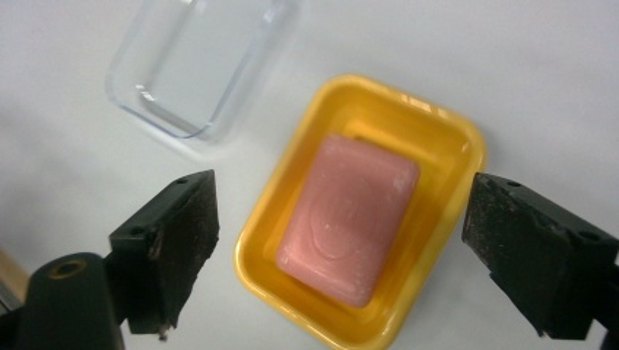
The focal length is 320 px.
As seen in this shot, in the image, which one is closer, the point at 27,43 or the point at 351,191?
the point at 351,191

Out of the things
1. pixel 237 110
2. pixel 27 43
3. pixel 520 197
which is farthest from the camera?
pixel 27 43

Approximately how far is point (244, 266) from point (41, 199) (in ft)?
0.690

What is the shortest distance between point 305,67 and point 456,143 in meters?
0.112

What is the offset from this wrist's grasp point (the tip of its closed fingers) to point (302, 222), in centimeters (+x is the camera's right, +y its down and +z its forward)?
(-1.2, 1.7, 4.7)

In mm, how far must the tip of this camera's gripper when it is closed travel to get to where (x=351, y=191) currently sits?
44

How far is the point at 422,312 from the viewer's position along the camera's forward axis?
0.177m

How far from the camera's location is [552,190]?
6.66 inches

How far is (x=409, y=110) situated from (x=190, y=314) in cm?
19.0

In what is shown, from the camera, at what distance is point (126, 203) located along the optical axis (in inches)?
9.43

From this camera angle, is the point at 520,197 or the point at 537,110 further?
the point at 537,110

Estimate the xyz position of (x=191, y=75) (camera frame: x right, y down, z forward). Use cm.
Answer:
(-8.9, -7.6, 24.0)

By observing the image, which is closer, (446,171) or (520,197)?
(520,197)

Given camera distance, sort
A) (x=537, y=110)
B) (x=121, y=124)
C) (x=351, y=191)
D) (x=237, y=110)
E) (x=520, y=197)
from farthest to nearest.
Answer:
(x=121, y=124)
(x=237, y=110)
(x=537, y=110)
(x=351, y=191)
(x=520, y=197)

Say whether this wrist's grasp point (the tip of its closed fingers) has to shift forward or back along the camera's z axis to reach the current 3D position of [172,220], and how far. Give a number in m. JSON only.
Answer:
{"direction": "back", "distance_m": 0.041}

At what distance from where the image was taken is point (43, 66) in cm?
28.4

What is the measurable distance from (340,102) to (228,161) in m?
0.091

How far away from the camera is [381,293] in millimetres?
161

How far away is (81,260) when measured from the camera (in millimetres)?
65

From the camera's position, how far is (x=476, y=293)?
0.171 meters

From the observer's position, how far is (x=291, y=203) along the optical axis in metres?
0.185

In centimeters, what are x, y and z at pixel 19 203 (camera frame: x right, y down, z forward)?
(-24.5, 2.4, 26.7)

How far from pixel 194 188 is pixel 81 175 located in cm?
22.9

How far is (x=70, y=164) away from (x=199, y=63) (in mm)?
137

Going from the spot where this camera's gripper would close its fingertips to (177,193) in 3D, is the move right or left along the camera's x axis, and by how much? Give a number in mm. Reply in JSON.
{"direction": "left", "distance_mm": 43}

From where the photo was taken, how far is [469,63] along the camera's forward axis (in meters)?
0.190

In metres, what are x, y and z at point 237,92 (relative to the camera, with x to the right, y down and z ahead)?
(-0.051, -0.059, 0.228)
